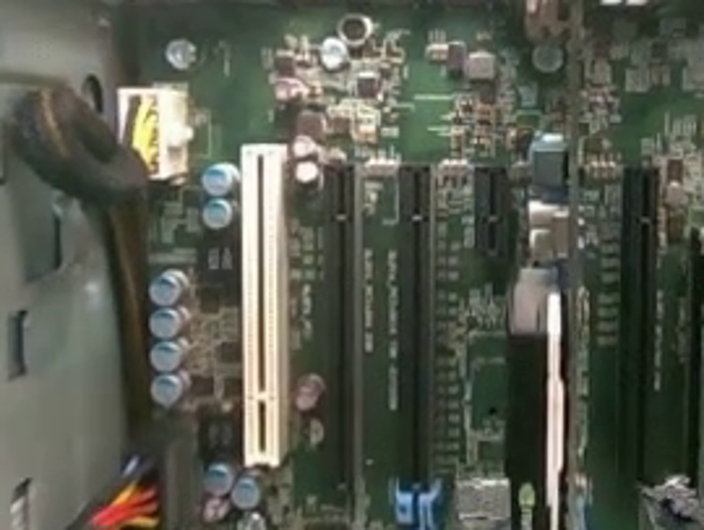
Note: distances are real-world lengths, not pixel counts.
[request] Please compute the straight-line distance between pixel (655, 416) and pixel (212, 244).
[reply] 13.2 cm
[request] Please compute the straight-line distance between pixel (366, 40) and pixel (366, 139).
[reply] 2.7 cm
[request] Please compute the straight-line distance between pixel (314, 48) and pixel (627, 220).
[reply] 9.8 cm
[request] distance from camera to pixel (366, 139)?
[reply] 28.5 cm
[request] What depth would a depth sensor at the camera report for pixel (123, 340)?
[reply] 29.8 cm
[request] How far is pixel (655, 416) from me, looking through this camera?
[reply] 28.1 cm
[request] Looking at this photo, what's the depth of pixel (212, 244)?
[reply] 29.4 cm
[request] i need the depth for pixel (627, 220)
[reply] 27.5 cm
